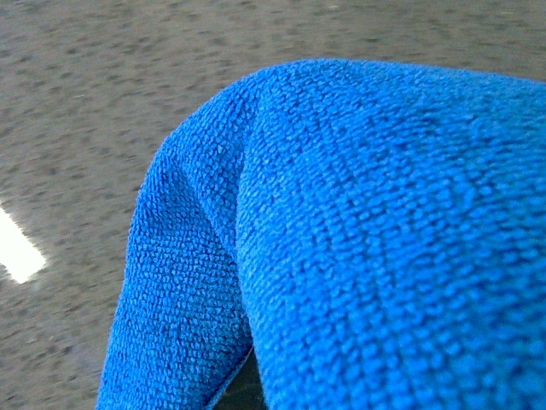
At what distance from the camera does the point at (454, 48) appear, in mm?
The camera is 132mm from the point at (454, 48).
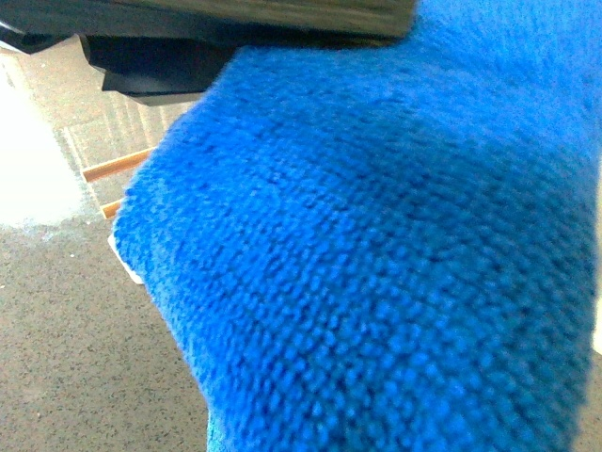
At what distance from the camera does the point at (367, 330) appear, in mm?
The camera is 58mm from the point at (367, 330).
